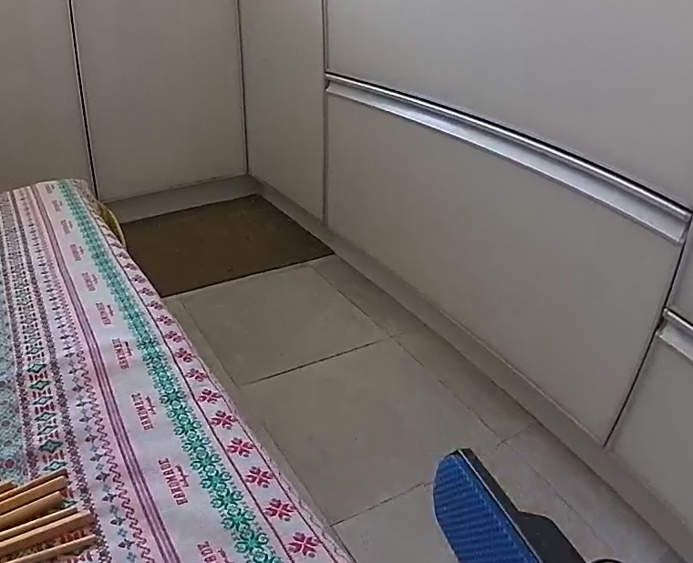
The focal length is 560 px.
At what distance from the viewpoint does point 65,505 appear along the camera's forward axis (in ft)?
0.927

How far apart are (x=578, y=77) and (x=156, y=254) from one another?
945 millimetres

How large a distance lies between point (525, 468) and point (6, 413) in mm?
666

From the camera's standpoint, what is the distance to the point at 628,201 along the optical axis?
56.5 centimetres

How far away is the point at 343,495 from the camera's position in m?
0.690

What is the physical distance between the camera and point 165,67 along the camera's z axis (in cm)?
118.6

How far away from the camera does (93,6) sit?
3.367 feet

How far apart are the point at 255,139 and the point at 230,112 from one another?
94 mm

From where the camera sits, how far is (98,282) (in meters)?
0.508

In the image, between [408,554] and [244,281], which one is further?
[244,281]

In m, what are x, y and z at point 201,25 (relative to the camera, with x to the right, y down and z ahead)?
(-0.309, -0.604, 1.185)

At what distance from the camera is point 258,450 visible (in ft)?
1.126

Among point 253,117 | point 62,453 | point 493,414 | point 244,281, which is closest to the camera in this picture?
point 62,453

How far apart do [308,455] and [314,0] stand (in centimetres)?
79.2

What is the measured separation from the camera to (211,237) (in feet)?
4.211

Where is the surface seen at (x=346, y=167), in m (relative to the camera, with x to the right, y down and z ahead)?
(0.005, -0.213, 1.044)

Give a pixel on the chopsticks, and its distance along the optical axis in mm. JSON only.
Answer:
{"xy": [29, 527], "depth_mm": 258}

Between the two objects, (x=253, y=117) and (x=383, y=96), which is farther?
(x=253, y=117)
